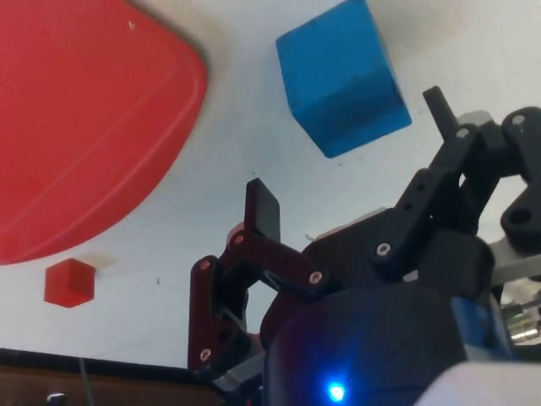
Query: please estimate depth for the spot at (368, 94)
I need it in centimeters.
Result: 23.9 cm
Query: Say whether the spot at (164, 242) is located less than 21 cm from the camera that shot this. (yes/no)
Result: no
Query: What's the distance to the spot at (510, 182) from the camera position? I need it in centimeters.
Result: 43.6 cm
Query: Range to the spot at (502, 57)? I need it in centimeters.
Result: 30.6 cm
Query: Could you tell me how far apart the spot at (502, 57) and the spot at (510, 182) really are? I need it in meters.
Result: 0.160 m
